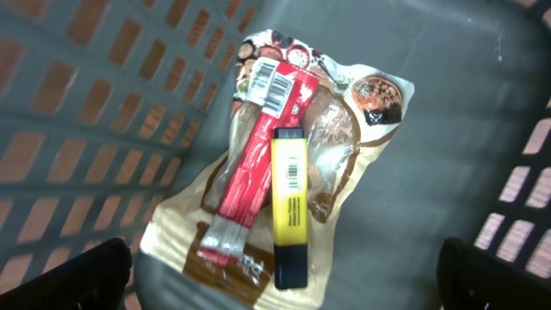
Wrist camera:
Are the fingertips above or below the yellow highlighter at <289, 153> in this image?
below
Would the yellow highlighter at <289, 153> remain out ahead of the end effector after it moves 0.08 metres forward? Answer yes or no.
yes
